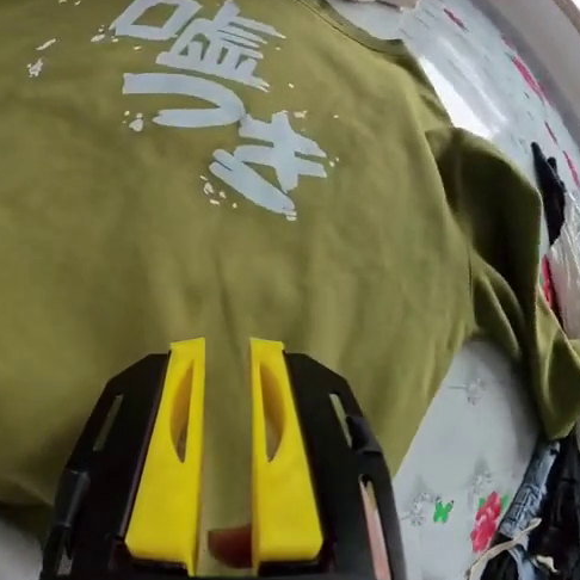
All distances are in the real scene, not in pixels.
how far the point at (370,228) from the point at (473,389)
~261 millimetres.

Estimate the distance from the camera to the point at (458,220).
~437 millimetres.

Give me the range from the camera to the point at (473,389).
~421 millimetres.

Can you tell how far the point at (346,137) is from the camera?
~384 millimetres.

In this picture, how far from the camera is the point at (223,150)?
~303 millimetres.

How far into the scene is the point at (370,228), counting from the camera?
~359 millimetres.

